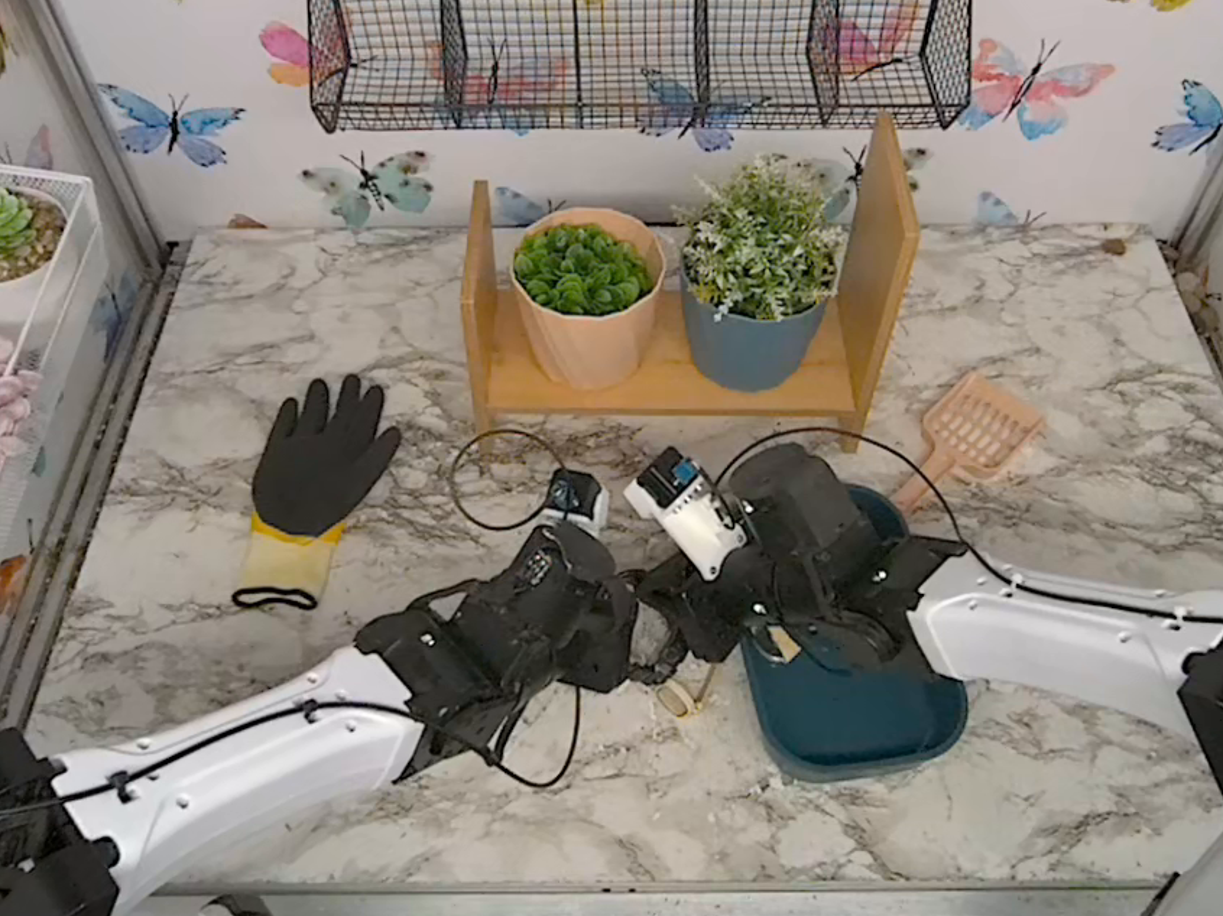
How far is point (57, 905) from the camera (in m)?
0.41
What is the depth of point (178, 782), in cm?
47.8
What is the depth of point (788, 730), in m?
0.88
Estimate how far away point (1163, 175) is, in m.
1.18
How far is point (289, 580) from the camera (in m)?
0.96
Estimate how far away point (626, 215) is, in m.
0.97
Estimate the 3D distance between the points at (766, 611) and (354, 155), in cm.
70.8
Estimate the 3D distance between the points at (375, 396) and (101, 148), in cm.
38.7
